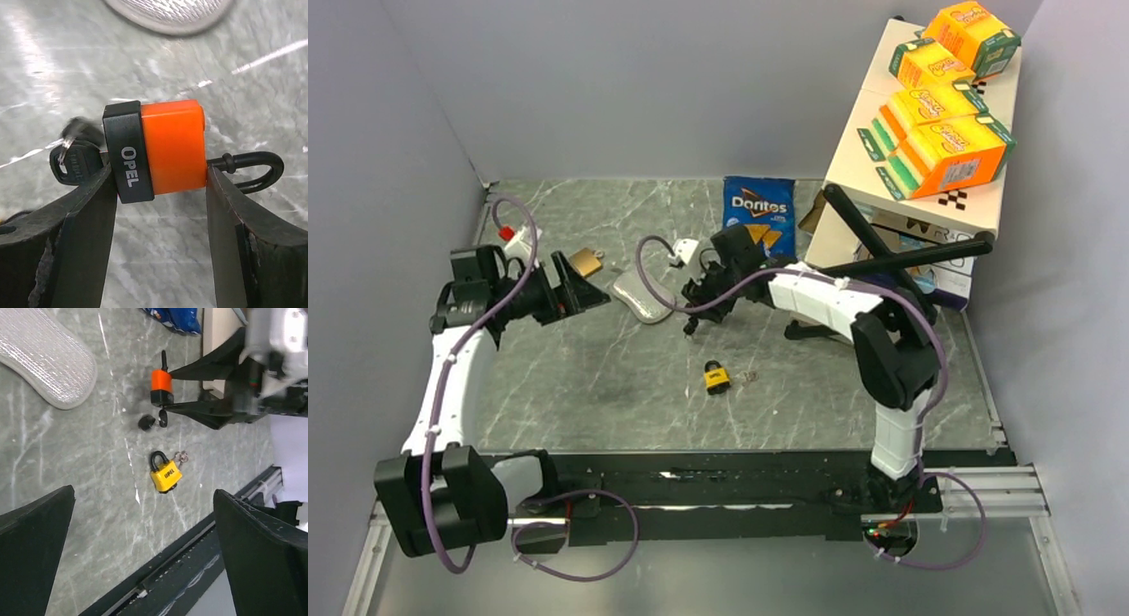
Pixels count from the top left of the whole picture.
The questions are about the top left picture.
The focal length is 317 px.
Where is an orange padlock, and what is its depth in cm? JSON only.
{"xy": [170, 145], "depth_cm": 13.1}
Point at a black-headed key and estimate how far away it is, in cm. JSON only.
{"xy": [74, 163], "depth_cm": 14.2}
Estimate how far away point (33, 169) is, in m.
0.22
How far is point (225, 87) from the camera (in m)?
0.21
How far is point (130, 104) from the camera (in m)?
0.14
